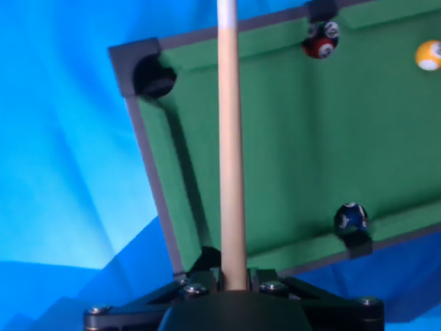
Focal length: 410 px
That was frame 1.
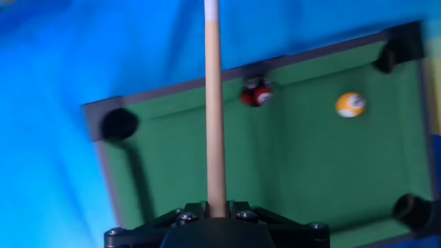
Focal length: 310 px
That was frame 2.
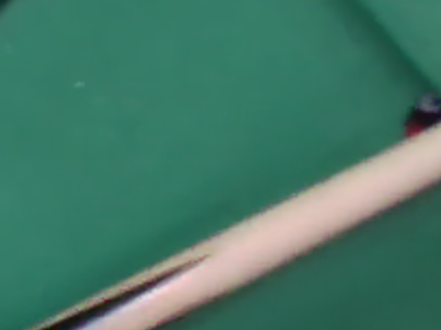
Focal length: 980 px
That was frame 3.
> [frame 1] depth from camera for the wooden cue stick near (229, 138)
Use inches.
6.9 in
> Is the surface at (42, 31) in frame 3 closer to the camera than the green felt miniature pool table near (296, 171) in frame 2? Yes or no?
yes
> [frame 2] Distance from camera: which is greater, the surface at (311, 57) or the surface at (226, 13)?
the surface at (226, 13)
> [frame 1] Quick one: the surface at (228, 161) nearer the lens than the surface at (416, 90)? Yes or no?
yes
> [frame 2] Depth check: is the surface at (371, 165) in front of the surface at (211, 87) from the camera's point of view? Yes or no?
no
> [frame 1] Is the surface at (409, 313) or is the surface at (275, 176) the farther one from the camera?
the surface at (409, 313)
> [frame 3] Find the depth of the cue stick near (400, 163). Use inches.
11.9 in
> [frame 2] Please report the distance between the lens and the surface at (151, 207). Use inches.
13.6 in
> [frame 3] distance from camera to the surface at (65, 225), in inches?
11.9 in
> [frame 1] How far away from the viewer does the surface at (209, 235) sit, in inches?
15.1 in
